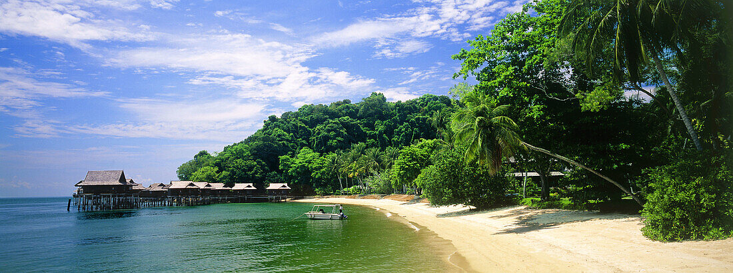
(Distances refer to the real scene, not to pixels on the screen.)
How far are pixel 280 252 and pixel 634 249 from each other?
15.7m

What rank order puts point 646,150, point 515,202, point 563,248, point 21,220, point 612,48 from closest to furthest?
point 563,248 < point 612,48 < point 646,150 < point 515,202 < point 21,220

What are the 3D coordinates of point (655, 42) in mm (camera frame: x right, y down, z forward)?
(11593, -3784, 15141)

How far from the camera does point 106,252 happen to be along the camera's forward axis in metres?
22.3

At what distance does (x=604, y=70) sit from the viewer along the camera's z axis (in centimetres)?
1819

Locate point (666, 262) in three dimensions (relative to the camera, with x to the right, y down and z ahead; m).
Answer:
(8.37, 3.50, 10.52)

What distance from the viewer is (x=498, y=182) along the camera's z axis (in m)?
30.6

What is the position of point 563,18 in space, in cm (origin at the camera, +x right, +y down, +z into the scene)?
(908, -542, 1739)

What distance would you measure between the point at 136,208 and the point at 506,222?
265 ft

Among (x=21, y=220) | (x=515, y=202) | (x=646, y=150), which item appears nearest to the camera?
(x=646, y=150)

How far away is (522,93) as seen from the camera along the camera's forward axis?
2130 cm

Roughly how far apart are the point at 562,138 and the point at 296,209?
158 ft

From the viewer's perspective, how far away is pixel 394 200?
65.2 meters

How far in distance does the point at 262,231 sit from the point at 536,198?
73.0 ft

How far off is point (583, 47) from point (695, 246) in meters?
8.78

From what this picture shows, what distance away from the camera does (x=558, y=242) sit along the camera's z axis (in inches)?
608

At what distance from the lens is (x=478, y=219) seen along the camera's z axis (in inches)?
1057

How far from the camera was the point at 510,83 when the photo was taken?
2148 cm

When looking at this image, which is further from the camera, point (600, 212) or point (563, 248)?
point (600, 212)

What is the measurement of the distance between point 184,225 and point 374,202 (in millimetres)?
37319

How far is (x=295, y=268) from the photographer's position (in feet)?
50.9

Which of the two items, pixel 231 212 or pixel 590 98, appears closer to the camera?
pixel 590 98

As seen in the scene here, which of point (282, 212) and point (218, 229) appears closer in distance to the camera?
point (218, 229)
